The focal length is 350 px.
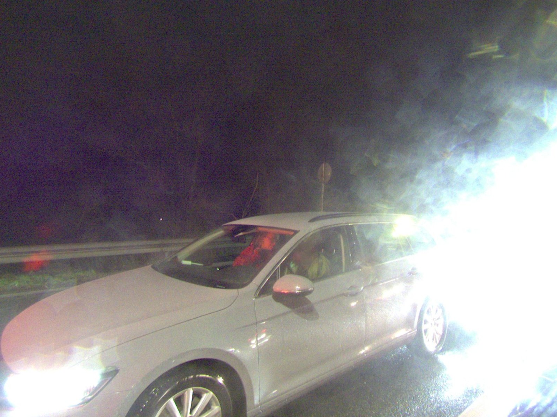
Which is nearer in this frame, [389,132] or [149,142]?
[149,142]

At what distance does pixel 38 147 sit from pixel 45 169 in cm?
142

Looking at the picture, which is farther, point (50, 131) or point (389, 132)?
point (389, 132)

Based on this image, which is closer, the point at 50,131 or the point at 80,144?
the point at 50,131

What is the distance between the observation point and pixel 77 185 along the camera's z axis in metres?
13.6

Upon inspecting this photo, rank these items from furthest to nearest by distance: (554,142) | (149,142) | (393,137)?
(554,142), (393,137), (149,142)

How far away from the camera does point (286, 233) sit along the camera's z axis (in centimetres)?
300

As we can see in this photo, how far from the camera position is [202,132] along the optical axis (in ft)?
54.5

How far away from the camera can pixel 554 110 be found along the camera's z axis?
4137 cm

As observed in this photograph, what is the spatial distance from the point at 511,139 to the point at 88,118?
39.9 meters

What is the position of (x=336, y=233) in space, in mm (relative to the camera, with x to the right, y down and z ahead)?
(506, 215, 3070)

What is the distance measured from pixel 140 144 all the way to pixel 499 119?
46.9m

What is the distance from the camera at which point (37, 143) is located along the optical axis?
532 inches

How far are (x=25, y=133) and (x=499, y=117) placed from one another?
51.7 meters

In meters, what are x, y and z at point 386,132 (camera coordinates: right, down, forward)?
(8.19, -5.54, 26.31)

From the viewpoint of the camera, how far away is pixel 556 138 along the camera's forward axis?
3529cm

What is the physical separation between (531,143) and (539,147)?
2665 millimetres

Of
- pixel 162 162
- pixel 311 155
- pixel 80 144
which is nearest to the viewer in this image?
pixel 80 144

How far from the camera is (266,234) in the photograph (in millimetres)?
3022

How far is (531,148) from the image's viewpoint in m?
35.8

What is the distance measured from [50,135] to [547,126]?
51.1 m

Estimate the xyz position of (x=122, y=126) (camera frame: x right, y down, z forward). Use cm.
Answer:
(-655, -331, 1433)

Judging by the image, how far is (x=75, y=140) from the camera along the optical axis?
14.5m
